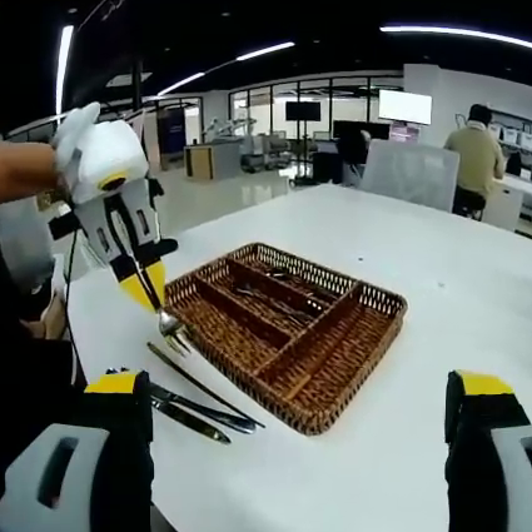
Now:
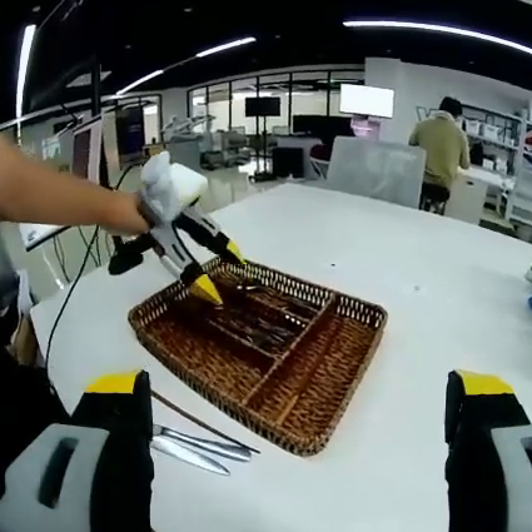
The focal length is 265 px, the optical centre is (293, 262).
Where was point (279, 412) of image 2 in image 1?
[290, 389]
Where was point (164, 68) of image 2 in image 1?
[205, 70]
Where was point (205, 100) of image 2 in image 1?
[247, 104]
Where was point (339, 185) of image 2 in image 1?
[374, 188]
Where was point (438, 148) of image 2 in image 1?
[473, 156]
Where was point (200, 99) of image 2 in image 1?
[242, 102]
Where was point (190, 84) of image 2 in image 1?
[231, 87]
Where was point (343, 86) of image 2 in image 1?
[381, 92]
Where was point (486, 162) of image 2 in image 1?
[523, 172]
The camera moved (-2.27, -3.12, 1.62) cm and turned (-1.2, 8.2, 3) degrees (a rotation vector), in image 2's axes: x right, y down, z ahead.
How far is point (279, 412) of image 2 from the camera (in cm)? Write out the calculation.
In image 1: (290, 389)
Lens distortion: too large to triangulate
Estimated depth ≈ 28.7 cm
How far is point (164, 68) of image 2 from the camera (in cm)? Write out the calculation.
In image 1: (205, 70)
Lens distortion: too large to triangulate
Estimated depth ≈ 409.2 cm
